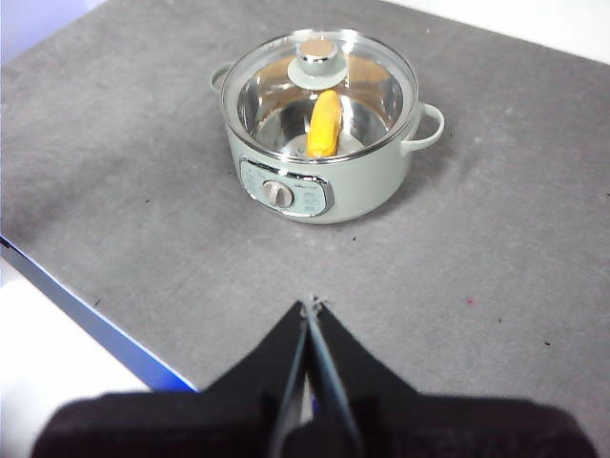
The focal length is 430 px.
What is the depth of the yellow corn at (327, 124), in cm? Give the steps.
Real span ≈ 4.1 cm
Opposite edges: (310, 122), (341, 126)
Span in the image = √((341 - 310)² + (126 - 122)²) = 31 px
Depth = focal length × real span / span in the image = 430 × 4.1 / 31 = 56.9 cm
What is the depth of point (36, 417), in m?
0.460
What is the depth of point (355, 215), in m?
0.548
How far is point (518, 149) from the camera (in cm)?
63.3
